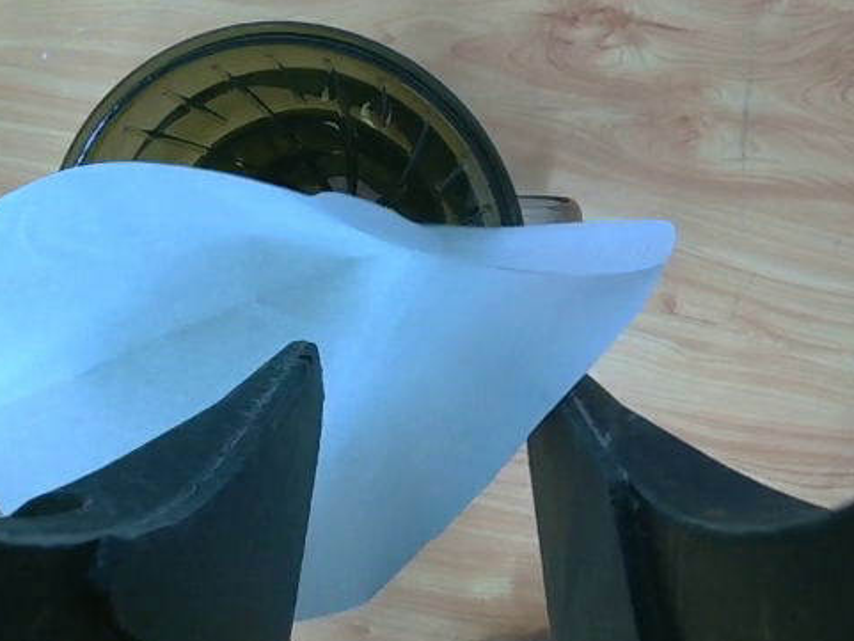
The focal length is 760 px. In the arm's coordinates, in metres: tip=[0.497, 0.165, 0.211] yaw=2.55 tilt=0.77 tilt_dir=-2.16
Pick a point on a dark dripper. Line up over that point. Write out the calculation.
Dark dripper: pixel (281, 110)
Where the gripper would land: (391, 357)
Offset right in the image ≈ -0.026 m
Offset up in the image ≈ 0.051 m
Image right, in the arm's axes = (cos(yaw), sin(yaw)) = (cos(2.55), sin(2.55)) = (-0.830, 0.558)
Image up, in the arm's axes = (-sin(yaw), cos(yaw)) = (-0.558, -0.830)
Move = offset right × image right + offset up × image up = -0.026 × (-0.830, 0.558) + 0.051 × (-0.558, -0.830) = (-0.007, -0.057) m
Goal = tip + move = (0.497, 0.165) + (-0.007, -0.057) = (0.490, 0.108) m
Length of the move = √((-0.007)² + (-0.057)²) = 0.057 m
Already lined up (within 0.02 m)? 0.057 ≥ 0.02, so no
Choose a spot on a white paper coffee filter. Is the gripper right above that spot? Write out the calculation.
White paper coffee filter: pixel (299, 306)
Where the gripper would land: (391, 357)
Offset right in the image ≈ -0.017 m
Offset up in the image ≈ 0.010 m
Image right, in the arm's axes = (cos(yaw), sin(yaw)) = (cos(2.55), sin(2.55)) = (-0.830, 0.558)
Image up, in the arm's axes = (-sin(yaw), cos(yaw)) = (-0.558, -0.830)
Move = offset right × image right + offset up × image up = -0.017 × (-0.830, 0.558) + 0.010 × (-0.558, -0.830) = (0.009, -0.018) m
Goal = tip + move = (0.497, 0.165) + (0.009, -0.018) = (0.506, 0.147) m
Length of the move = √(0.009² + (-0.018)²) = 0.02012 m
Lined up (within 0.02 m)? 0.02012 ≥ 0.02, so no
